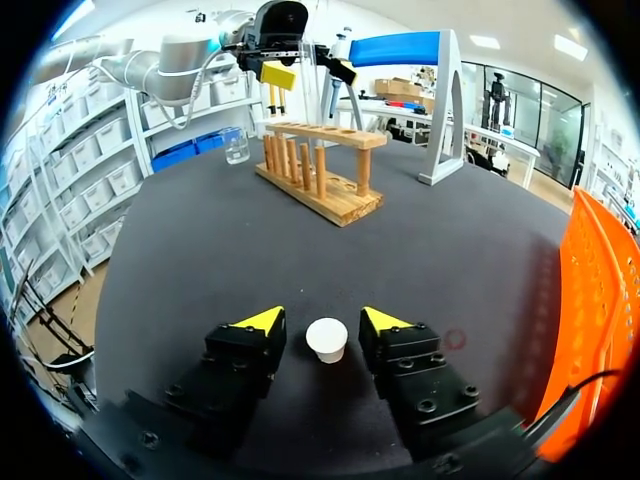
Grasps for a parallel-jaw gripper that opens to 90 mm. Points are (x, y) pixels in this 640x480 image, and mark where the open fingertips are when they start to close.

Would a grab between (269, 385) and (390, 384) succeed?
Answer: No

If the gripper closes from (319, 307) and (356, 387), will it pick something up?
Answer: Yes

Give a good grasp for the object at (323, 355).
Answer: [[291, 351], [363, 341]]

